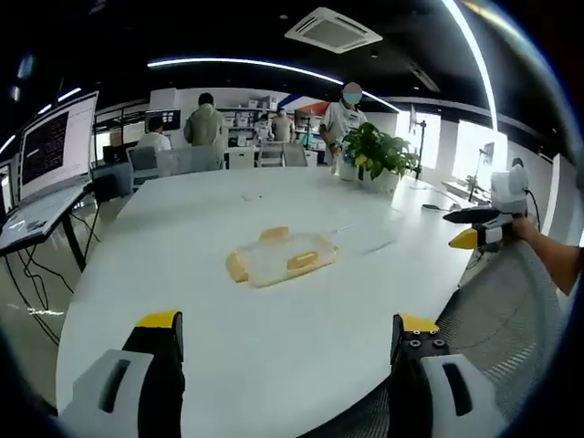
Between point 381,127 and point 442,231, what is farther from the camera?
point 381,127

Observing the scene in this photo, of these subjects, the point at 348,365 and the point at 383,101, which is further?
the point at 383,101

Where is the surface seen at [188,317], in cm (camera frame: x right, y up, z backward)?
(-12.9, -11.7, -20.3)

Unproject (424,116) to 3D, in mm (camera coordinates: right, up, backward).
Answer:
(3912, 3167, -3881)

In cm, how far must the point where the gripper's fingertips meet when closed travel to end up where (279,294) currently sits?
14.7

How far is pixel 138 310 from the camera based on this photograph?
0.613ft

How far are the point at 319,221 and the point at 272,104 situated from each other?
6754mm

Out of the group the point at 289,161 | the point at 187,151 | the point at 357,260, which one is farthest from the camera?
the point at 289,161

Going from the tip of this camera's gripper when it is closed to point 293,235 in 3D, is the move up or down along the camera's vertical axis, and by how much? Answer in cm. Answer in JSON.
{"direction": "up", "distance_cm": 2.9}

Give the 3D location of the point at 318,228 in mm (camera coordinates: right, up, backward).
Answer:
(68, -7, -463)

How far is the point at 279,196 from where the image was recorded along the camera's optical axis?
26.43 inches

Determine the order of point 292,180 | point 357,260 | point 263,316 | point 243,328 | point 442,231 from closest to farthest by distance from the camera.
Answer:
point 243,328
point 263,316
point 357,260
point 442,231
point 292,180

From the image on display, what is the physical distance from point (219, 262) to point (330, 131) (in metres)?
1.717

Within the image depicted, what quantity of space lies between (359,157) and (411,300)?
0.690 metres

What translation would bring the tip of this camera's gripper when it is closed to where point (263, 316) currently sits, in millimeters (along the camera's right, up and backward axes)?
(-31, -64, -100)

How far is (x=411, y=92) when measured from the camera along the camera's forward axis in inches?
133.45

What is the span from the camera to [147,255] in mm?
298

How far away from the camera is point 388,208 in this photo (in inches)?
26.24

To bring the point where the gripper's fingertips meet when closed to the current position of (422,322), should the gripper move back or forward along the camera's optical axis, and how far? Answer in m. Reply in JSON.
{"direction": "back", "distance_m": 0.042}

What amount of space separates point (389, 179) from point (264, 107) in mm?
6341

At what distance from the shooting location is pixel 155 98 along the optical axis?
3379 mm

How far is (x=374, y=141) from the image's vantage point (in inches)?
30.16

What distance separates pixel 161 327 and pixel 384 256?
15.54 inches

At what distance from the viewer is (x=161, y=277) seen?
0.257 meters

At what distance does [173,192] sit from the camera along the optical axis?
0.669 metres

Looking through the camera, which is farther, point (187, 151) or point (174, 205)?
point (187, 151)

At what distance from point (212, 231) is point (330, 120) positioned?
1.681m
